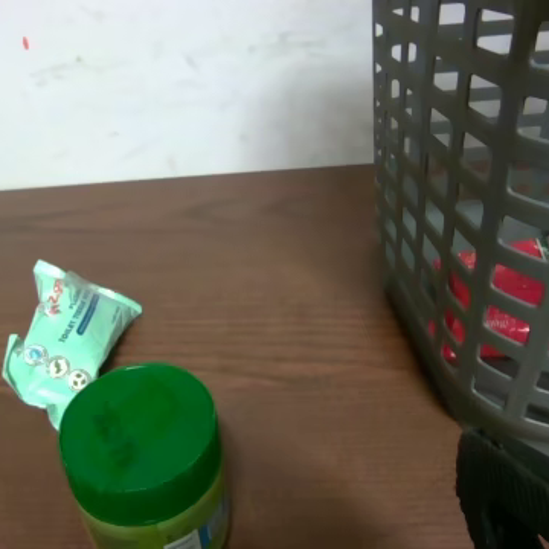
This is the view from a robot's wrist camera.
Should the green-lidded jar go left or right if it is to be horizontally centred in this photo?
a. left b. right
b.
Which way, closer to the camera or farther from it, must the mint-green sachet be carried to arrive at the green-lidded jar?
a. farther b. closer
b.
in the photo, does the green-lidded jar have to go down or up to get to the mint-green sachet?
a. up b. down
a.
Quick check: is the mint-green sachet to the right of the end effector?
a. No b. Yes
a.
